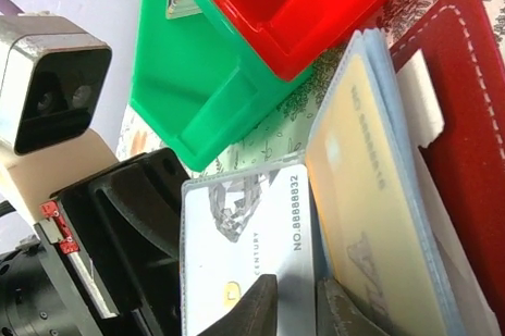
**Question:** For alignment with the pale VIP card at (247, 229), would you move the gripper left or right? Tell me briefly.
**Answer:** Left, that's it.

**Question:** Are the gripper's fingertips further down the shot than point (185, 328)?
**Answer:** No.

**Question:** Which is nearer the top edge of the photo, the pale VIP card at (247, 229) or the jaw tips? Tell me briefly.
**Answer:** The pale VIP card at (247, 229) is nearer the top of the photo than the jaw tips.

